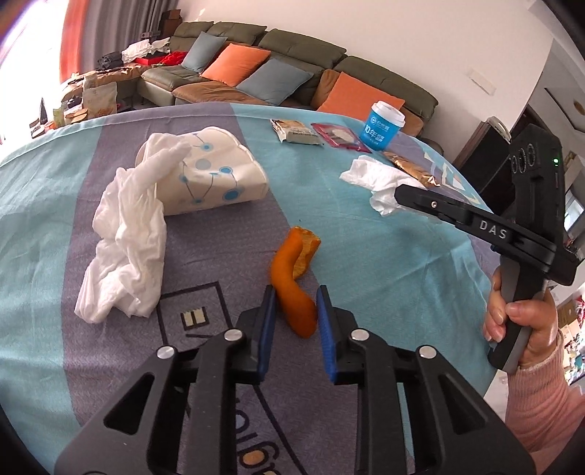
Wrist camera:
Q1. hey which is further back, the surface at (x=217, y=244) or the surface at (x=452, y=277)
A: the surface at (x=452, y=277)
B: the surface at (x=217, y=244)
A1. A

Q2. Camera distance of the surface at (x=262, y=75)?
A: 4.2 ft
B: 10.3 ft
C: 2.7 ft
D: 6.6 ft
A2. A

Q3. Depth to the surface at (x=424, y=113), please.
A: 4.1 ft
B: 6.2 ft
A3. A

